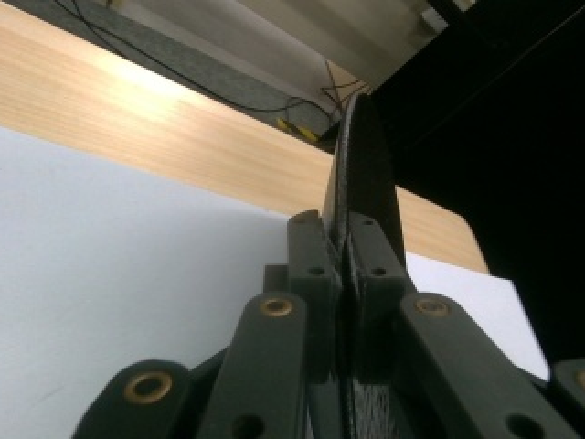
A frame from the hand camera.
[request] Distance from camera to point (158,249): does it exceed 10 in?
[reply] no
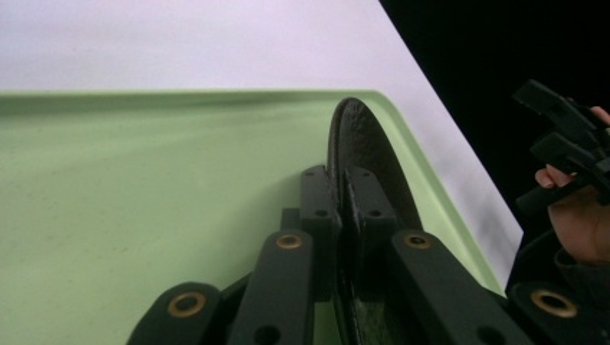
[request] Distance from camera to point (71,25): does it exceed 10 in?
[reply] no
